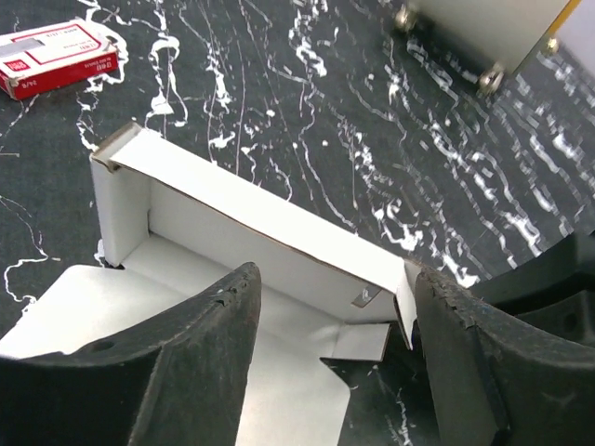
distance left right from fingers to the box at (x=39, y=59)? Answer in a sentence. Centering the tool tip on the box at (x=39, y=59) calls for a sideways translation of 184 mm left.
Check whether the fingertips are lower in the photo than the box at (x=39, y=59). Yes.
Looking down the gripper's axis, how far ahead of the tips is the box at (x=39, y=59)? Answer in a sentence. In the pointing direction, the distance still to close between the jaws and the box at (x=39, y=59) is 152 mm.
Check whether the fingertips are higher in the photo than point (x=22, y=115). No.
